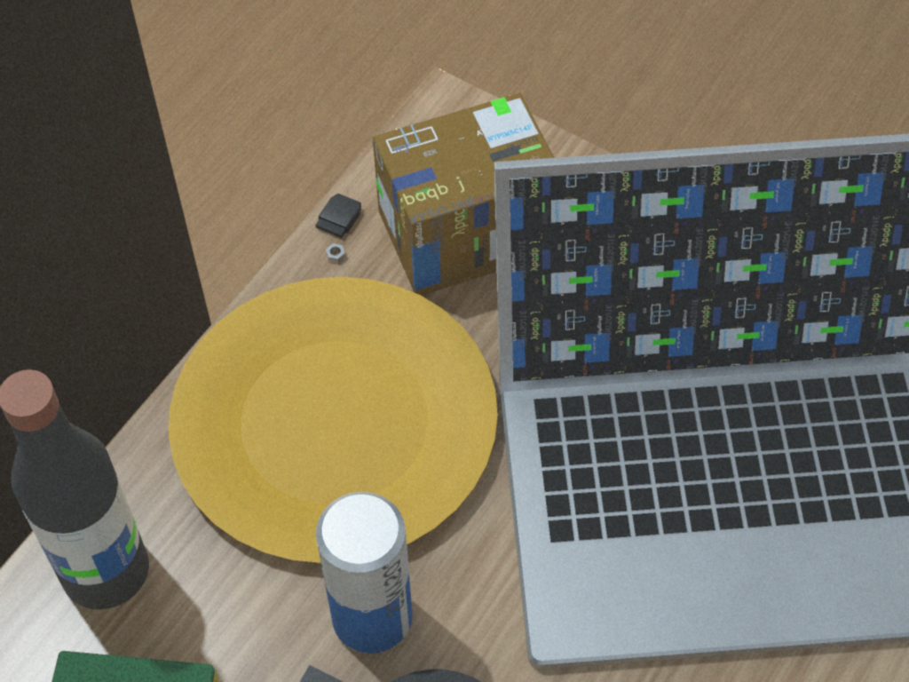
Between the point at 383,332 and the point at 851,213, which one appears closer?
the point at 851,213

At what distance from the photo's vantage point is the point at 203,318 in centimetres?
203.1

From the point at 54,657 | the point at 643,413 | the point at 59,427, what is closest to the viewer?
the point at 59,427

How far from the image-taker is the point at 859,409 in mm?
1163

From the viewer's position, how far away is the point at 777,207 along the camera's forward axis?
1.090 meters

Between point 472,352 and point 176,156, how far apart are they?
133.0 centimetres

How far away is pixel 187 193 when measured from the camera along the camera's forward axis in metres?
2.385

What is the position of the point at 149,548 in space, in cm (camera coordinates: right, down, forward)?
(-20.6, 14.0, 112.6)

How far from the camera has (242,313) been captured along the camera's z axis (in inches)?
47.64

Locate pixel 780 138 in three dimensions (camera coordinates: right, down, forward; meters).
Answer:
(0.475, -0.294, 2.424)

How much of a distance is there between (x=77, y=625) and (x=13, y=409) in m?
0.233

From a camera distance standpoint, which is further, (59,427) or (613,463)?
(613,463)

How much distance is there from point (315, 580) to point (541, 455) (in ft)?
0.577

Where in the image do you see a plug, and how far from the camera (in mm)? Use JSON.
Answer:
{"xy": [339, 215], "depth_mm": 1264}

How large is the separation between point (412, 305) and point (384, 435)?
0.345ft

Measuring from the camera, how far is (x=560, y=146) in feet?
4.291

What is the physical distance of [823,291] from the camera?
113.7 centimetres

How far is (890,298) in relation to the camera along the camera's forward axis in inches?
45.07

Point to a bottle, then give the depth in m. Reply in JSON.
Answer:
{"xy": [72, 497], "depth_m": 0.980}
